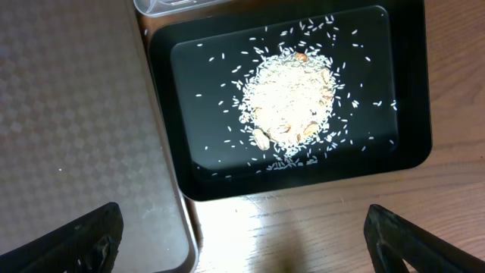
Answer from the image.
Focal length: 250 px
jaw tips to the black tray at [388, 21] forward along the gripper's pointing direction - 0.23 m.
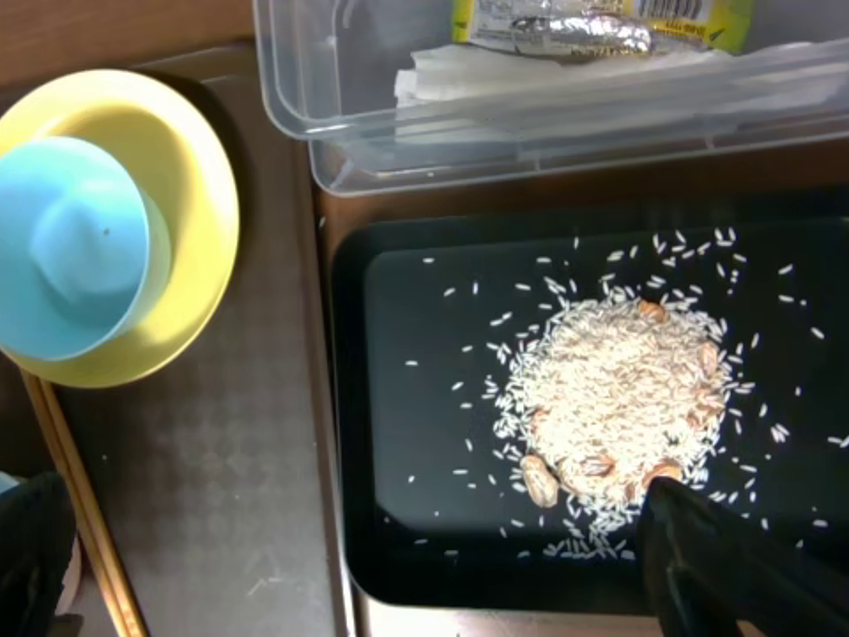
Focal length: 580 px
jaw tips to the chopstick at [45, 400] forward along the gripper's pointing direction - 0.23 m.
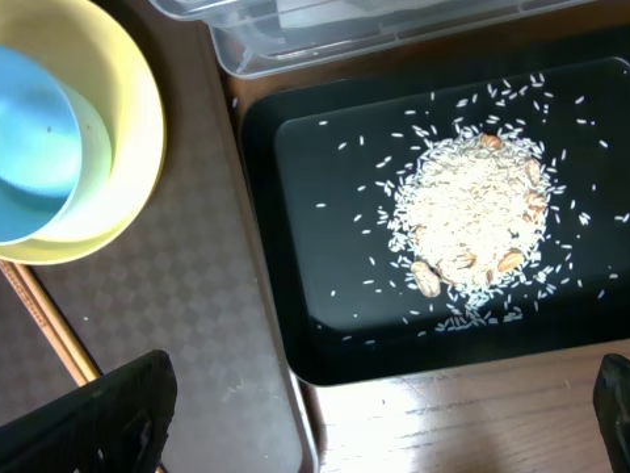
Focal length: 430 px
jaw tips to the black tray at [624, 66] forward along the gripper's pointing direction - 0.23 m.
